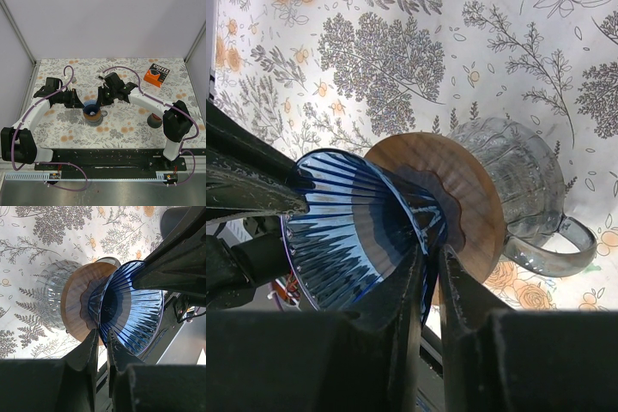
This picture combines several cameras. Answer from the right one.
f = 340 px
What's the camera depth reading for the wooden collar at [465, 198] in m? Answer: 0.164
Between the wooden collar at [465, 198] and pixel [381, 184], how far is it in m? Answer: 0.046
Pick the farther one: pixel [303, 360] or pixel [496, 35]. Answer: pixel [496, 35]
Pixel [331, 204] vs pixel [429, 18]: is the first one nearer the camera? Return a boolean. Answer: True
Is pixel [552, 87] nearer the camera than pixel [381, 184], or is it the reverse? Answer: pixel [381, 184]
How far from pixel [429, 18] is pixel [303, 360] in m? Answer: 0.288
